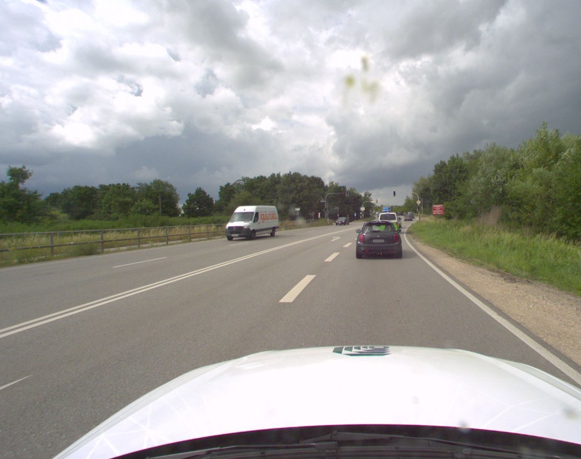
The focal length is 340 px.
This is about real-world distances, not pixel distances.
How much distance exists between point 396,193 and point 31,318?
5767 centimetres

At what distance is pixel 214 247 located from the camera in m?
20.9

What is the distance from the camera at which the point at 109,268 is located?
12.9 metres

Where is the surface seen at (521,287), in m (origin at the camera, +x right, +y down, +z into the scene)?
(5.06, 1.28, 6.76)

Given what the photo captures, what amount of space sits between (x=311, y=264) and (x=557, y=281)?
716 centimetres

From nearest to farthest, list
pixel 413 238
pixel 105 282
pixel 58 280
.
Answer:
pixel 105 282
pixel 58 280
pixel 413 238

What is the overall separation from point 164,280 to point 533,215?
18.1 metres

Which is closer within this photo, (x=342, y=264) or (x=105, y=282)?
(x=105, y=282)

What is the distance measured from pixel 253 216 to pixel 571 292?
24.5 metres

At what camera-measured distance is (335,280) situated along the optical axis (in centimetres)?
845

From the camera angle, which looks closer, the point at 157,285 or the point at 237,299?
the point at 237,299

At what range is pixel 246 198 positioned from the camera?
195 ft

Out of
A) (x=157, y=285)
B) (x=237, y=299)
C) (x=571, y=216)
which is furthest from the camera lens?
(x=571, y=216)

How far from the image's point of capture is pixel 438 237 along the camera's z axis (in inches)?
843

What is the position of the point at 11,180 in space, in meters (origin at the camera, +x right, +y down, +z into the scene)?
(-28.35, -5.21, 42.18)

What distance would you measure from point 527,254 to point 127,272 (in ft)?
40.9

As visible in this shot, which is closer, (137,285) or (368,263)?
(137,285)

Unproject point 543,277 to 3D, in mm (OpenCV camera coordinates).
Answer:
(6537, 1251, 7891)

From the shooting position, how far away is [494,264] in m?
10.2

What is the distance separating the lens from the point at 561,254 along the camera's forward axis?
973cm

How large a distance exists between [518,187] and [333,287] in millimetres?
13029

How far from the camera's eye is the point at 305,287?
25.6 feet

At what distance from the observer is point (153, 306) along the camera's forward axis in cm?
680
